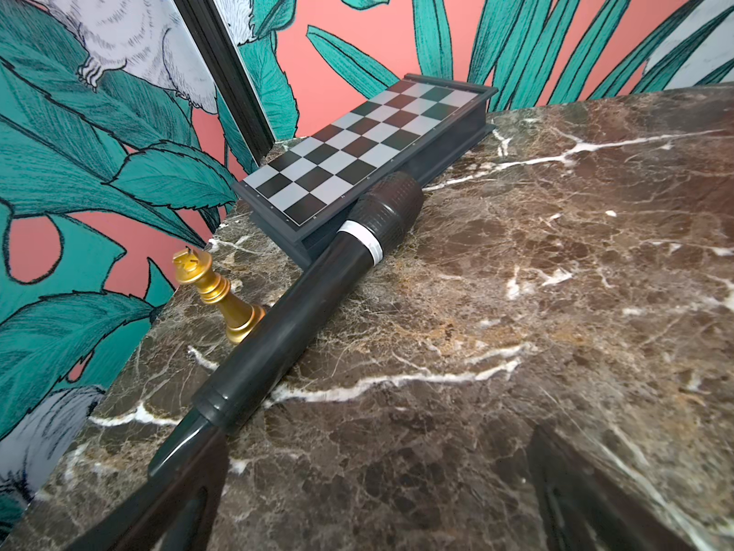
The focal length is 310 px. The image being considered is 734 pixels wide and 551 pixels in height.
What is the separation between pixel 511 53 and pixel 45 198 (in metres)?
0.456

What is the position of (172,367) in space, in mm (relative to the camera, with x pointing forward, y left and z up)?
(228, 140, -62)

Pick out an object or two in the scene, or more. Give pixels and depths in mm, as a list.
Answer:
- black-and-white checkerboard case (371, 143): 288 mm
- gold chess king (216, 291): 192 mm
- black cylinder (322, 280): 201 mm

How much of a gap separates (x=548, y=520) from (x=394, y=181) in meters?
0.198

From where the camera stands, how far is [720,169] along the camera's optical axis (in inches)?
8.61

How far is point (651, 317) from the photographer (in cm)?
16.9

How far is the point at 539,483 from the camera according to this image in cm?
9.2

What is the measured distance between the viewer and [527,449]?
5.75 inches

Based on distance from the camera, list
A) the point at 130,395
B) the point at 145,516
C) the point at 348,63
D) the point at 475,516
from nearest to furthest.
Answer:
the point at 145,516
the point at 475,516
the point at 130,395
the point at 348,63

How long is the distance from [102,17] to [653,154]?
487mm

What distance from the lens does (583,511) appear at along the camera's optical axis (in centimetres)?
7.2

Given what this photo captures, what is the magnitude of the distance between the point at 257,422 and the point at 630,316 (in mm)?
223

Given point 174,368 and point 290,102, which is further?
point 290,102

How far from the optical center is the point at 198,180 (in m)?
0.376

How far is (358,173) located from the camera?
0.261 m

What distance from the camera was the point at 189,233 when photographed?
0.363 meters

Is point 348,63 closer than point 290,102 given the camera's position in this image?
Yes

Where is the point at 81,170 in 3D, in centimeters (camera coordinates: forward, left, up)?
(26.1, 23.8, 8.2)
